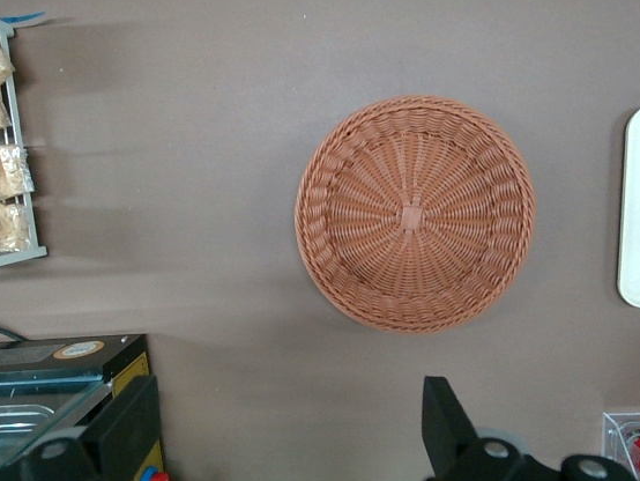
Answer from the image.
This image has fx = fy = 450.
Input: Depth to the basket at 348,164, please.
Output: 58.4 cm.
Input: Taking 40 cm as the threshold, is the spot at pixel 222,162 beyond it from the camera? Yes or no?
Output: yes
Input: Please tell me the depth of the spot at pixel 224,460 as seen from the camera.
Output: Estimated at 67.8 cm.
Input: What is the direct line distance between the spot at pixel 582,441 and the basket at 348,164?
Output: Best guess: 51.8 cm.
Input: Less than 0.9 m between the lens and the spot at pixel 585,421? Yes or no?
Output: yes
